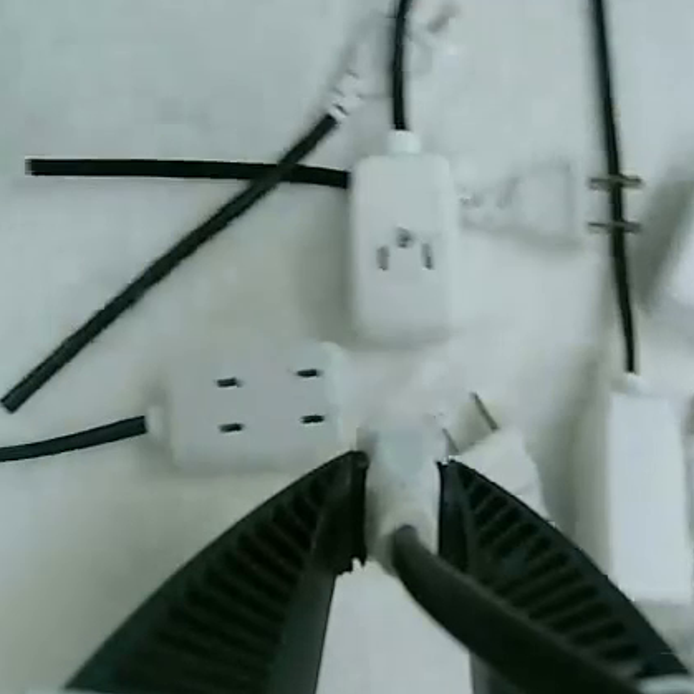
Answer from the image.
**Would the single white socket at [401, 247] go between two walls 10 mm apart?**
no

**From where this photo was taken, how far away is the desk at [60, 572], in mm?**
approximately 207 mm

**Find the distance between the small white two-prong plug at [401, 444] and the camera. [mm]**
approximately 134 mm

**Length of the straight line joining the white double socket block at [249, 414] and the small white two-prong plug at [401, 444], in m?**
approximately 0.091 m

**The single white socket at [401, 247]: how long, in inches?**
approximately 2.3 in

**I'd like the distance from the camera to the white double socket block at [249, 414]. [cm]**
approximately 21.4 cm

